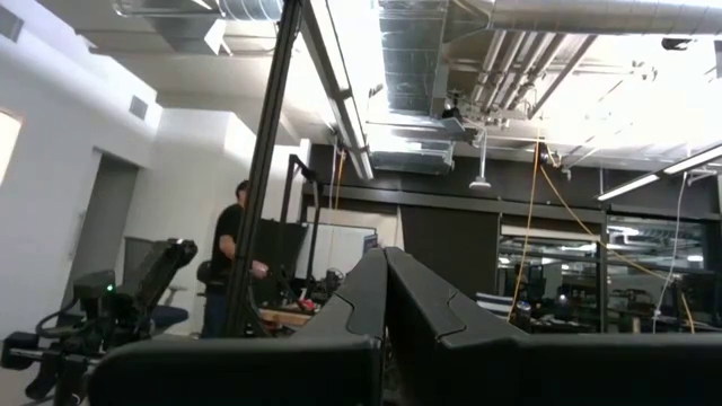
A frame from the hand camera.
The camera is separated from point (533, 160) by 5.12 metres.
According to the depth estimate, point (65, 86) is 3.56 metres from the camera.
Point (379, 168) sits 5.24 metres from the camera.
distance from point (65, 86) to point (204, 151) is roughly 1.43 metres
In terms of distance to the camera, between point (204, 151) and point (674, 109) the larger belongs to point (204, 151).
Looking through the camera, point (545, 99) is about 3.63 metres away.
